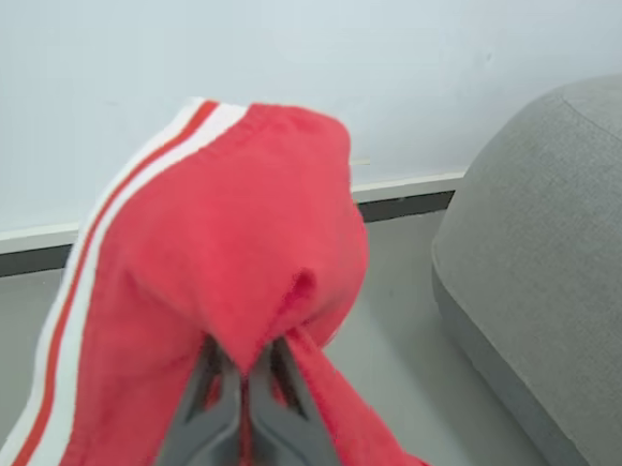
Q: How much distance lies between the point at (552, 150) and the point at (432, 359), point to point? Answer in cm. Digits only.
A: 29.4
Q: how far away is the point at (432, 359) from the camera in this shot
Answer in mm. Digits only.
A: 674
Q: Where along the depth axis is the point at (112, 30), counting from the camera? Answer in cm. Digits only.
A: 53.4
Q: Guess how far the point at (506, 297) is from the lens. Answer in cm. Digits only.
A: 53.8
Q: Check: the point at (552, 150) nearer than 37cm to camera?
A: no
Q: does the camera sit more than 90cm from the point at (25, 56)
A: no
